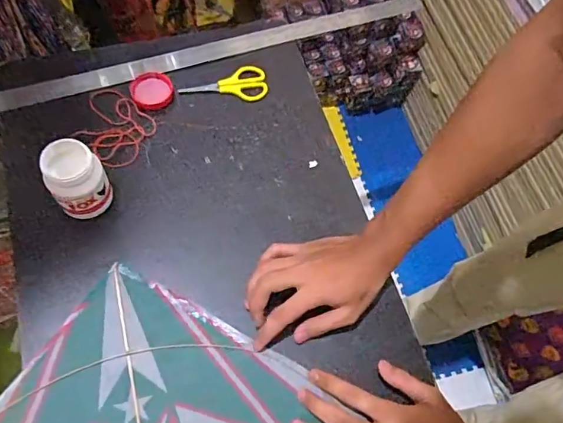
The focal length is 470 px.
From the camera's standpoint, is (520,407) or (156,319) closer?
(156,319)

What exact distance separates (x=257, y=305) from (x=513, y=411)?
0.47 m

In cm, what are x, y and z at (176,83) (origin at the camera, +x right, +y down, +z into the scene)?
(-13.6, -16.6, 60.7)

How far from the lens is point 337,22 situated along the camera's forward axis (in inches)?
26.96

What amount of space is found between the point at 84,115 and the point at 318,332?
409 mm

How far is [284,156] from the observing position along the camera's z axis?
1.909 feet

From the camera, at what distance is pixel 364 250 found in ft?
1.56

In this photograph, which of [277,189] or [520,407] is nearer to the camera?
[277,189]

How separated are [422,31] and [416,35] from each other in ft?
0.06

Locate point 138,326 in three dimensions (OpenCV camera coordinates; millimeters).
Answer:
(-147, 119, 471)

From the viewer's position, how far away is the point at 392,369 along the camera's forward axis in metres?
0.46

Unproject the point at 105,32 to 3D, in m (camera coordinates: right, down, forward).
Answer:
(-0.503, -0.510, 1.328)

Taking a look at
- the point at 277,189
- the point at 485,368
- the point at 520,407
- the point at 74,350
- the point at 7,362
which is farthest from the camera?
the point at 485,368

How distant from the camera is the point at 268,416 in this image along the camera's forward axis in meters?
0.46

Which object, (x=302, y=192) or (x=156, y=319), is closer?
(x=156, y=319)

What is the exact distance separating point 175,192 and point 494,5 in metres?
0.94

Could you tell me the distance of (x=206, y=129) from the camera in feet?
1.93

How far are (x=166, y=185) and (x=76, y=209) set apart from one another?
0.11 meters

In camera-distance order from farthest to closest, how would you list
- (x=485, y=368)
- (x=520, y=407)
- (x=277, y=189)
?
1. (x=485, y=368)
2. (x=520, y=407)
3. (x=277, y=189)

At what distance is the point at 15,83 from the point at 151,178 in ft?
0.77

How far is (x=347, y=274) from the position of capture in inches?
18.46

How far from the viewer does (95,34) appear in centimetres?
130.9

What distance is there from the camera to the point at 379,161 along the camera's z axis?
143.0 cm
